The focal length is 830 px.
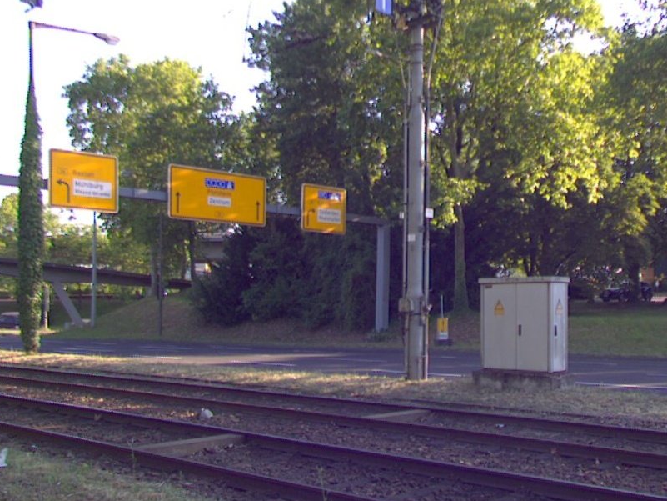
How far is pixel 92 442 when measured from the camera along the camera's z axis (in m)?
10.0

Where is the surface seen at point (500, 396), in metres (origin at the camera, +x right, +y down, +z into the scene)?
(2.58, 2.18, 12.57)

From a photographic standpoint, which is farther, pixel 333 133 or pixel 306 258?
pixel 306 258

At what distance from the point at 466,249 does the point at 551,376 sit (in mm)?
32766

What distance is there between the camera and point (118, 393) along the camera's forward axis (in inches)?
597

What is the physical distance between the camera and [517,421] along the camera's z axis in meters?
10.8

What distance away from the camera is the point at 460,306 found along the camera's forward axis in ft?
131

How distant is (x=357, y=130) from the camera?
4163 centimetres

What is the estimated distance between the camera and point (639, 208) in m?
41.5

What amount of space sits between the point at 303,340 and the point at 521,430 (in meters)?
33.9

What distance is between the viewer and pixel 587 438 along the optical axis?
32.1 ft

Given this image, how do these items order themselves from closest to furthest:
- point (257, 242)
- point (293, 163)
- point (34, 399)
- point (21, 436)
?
point (21, 436) < point (34, 399) < point (293, 163) < point (257, 242)

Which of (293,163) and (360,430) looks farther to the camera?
(293,163)

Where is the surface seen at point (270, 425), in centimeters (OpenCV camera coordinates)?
(-85, 234, 1137)

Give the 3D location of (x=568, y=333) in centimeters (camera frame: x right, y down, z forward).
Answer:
(372, 126, 1283)

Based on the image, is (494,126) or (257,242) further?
(257,242)

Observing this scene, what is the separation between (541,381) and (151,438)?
587cm

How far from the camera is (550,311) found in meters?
12.6

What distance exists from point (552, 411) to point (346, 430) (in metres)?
2.94

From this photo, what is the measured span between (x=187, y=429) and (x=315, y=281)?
126 feet

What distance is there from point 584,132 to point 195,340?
2794cm

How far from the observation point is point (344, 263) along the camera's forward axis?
151 feet

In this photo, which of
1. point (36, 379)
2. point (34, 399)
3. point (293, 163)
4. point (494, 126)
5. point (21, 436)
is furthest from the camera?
point (293, 163)
